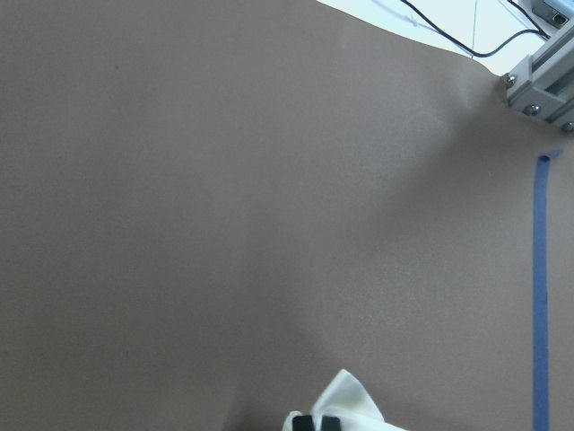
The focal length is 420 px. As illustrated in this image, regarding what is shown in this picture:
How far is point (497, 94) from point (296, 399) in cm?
25.6

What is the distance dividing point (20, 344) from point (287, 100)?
186 millimetres

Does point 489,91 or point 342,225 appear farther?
point 489,91

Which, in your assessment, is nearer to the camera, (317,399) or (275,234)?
(317,399)

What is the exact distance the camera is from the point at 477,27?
16.39 inches

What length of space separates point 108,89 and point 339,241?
0.151 m

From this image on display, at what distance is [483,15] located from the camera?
427 millimetres

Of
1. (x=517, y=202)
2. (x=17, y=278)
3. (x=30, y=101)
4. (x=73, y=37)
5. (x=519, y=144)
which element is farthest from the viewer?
(x=519, y=144)

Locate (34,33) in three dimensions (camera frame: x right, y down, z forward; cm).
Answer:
(-14.0, -10.2, 22.9)

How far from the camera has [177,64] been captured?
245 mm

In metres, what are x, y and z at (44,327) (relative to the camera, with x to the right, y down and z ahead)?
(-0.103, 0.046, 0.176)

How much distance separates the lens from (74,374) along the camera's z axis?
0.172 metres

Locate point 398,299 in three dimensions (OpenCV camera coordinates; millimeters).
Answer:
(59, 43, 223)

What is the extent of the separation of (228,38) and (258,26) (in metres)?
0.025

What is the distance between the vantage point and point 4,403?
0.533 feet

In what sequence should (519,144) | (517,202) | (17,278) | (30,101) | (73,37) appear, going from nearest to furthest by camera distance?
1. (17,278)
2. (30,101)
3. (73,37)
4. (517,202)
5. (519,144)

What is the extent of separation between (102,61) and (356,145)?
15.4 centimetres

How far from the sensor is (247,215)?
0.220 m

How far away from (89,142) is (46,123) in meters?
0.023

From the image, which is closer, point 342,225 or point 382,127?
point 342,225

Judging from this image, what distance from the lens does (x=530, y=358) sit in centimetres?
23.0

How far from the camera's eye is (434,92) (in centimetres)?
29.0

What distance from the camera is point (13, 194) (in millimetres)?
194
